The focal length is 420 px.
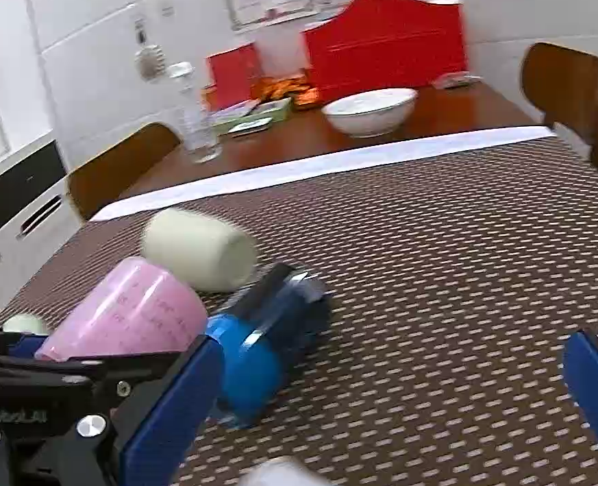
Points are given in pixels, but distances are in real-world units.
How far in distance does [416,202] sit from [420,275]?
0.455 feet

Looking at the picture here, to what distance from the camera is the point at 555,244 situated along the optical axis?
326 millimetres

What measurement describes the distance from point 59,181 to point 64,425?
5.491ft

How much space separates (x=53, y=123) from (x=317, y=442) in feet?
5.56

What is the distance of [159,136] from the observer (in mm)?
1127

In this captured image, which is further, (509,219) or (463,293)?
(509,219)

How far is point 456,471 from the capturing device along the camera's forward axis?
19.7 centimetres

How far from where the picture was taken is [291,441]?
252 millimetres

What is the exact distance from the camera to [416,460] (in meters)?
0.21

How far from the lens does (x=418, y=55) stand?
3.141 ft

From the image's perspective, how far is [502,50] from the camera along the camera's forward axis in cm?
107.1

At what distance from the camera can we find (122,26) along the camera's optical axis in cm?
123.7

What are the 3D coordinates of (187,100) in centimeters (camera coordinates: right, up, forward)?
(-24.8, 29.3, 84.6)

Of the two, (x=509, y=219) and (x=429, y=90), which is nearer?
(x=509, y=219)

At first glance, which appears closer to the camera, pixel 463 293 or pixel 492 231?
pixel 463 293

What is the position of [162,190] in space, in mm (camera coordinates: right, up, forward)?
(-263, 93, 773)

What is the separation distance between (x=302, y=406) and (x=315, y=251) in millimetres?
197

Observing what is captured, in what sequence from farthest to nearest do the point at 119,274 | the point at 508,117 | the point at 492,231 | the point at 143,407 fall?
the point at 508,117
the point at 492,231
the point at 119,274
the point at 143,407

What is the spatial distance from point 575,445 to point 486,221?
256 millimetres

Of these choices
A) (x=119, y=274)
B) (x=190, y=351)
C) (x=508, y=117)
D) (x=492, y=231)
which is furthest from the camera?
(x=508, y=117)

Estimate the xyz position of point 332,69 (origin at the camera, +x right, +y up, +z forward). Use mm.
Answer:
(74, 444, 1027)

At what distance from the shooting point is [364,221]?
462 mm

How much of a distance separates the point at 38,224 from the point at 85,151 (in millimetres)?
344
